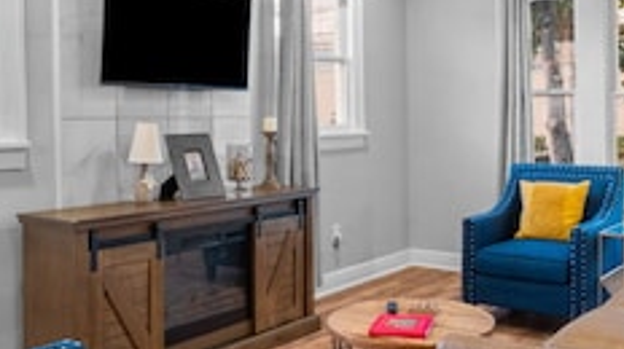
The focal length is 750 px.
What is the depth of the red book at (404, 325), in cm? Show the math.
Endpoints: (369, 325), (432, 328)
Actual size ≈ 23.6 cm
Size in the image = √((432 − 369)² + (328 − 325)²) = 63 px
Distance from the camera = focal length × actual size ÷ size in the image = 750 × 23.6 ÷ 63 = 281.0 cm
